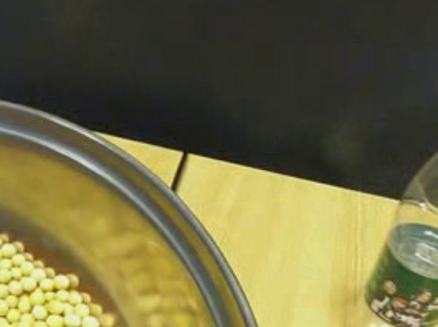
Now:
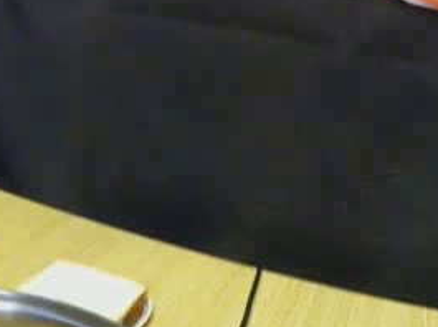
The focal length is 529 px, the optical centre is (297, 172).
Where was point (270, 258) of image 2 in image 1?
[197, 143]
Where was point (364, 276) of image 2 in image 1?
[296, 162]
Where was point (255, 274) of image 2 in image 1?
[181, 158]
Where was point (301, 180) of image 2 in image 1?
[228, 63]
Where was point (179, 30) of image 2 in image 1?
out of view
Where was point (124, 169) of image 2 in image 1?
[48, 61]
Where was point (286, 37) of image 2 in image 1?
out of view
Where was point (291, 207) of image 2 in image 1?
[219, 91]
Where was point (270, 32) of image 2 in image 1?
out of view
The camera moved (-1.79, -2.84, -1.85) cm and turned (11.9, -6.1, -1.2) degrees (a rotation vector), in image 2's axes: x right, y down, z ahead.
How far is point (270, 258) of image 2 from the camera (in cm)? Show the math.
In image 1: (197, 143)
Lens distortion: too large to triangulate
Depth ≈ 69.2 cm
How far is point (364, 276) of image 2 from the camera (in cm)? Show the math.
In image 1: (296, 162)
Lens distortion: too large to triangulate
Depth ≈ 67.8 cm
